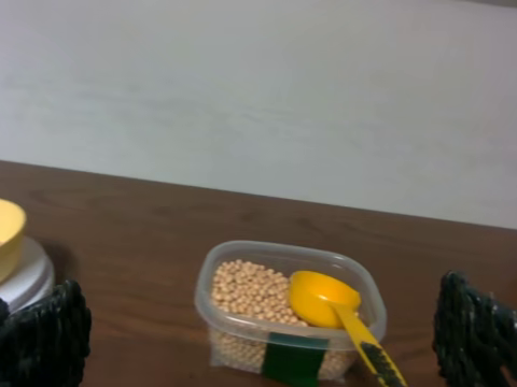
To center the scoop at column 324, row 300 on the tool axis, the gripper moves 5.6 centimetres right and 13.0 centimetres down.
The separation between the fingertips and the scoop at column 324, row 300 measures 20.9 centimetres.
